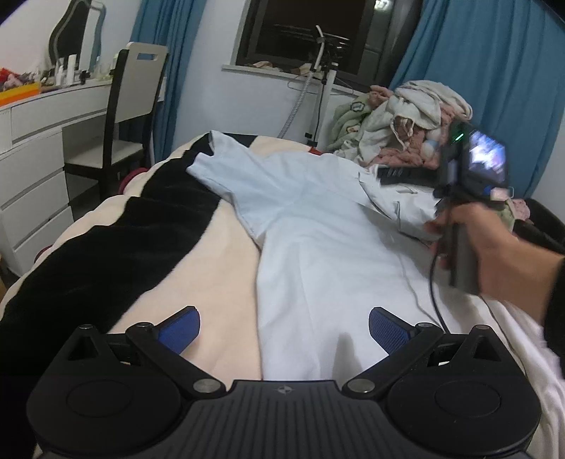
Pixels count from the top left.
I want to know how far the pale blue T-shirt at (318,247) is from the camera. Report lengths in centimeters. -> 27.3 centimeters.
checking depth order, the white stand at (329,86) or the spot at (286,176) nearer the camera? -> The spot at (286,176).
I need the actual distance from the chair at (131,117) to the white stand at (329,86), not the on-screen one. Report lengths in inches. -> 35.6 inches.
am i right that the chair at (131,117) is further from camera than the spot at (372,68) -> No.
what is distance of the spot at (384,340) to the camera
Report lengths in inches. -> 4.6 inches.
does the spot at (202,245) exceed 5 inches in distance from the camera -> Yes.
